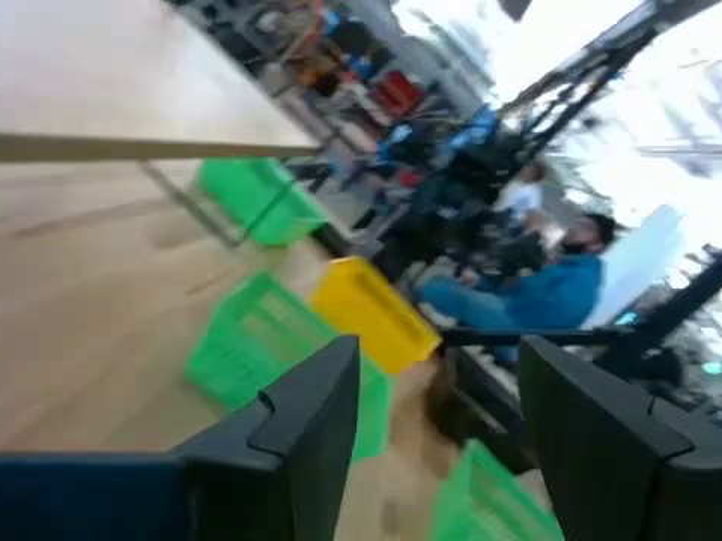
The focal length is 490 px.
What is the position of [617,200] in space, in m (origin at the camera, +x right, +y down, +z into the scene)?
(1.910, -0.521, 3.460)

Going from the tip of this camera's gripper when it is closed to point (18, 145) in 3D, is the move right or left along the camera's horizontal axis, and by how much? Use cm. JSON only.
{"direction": "left", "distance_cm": 12.8}

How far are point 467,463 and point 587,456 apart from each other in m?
0.395

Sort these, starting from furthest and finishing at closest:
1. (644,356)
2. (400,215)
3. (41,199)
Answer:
(644,356), (400,215), (41,199)

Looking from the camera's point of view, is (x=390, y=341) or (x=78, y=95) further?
(x=390, y=341)

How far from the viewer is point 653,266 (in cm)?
331.2

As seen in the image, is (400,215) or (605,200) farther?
(605,200)

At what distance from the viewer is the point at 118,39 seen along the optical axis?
29.6 centimetres

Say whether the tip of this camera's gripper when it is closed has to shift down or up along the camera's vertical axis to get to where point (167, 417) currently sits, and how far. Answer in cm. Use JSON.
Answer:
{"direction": "down", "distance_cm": 7.2}

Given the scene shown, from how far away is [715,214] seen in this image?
10.300ft

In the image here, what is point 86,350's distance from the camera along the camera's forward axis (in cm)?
31.0

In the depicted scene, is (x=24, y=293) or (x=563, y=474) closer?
(x=563, y=474)

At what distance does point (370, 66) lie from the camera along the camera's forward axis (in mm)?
3233

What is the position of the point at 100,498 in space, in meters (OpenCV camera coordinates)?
(-0.018, 0.016, 0.036)

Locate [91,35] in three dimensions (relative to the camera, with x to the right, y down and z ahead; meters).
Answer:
(-0.141, -0.124, 0.269)

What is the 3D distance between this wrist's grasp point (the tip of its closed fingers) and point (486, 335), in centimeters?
66.2

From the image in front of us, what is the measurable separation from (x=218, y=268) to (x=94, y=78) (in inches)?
10.93

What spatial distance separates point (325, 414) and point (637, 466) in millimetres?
44

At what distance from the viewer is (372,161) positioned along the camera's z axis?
176.8 centimetres

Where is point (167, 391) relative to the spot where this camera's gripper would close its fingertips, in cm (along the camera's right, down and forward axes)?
(-14.6, 6.0, 22.3)

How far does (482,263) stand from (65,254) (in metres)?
0.427

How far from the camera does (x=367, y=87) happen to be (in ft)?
10.657

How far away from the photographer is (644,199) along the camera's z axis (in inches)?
132.97

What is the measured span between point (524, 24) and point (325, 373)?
3523 mm

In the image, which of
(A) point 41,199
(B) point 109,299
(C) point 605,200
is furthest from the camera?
(C) point 605,200

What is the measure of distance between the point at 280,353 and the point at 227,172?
25.6 cm

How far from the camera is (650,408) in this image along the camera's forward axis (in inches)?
2.67
